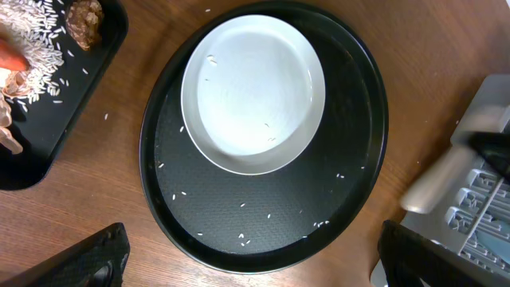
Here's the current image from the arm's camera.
Q: What's the horizontal offset of the black tray located at 301,194 from the tool tip in this view?
(1) 6.8cm to the left
(2) 6.8cm to the right
A: 2
Q: What's the horizontal offset of the carrot located at 13,60 from the tool tip in this view?
(1) 20.7cm to the right
(2) 20.7cm to the left
A: 2
Q: To center the gripper's aim on the carrot located at 13,60, which vertical direction in the camera picture?
(1) up
(2) down
A: 1
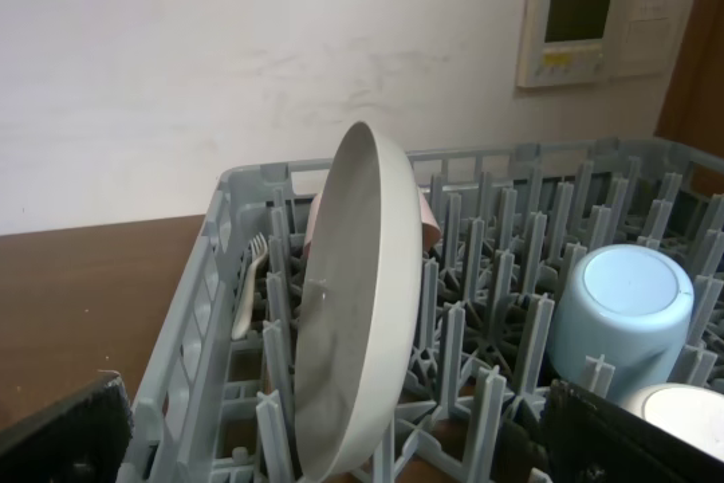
Q: What's the horizontal offset of the plate located at 331,370 from the tool tip in this view?
A: 0.3cm to the left
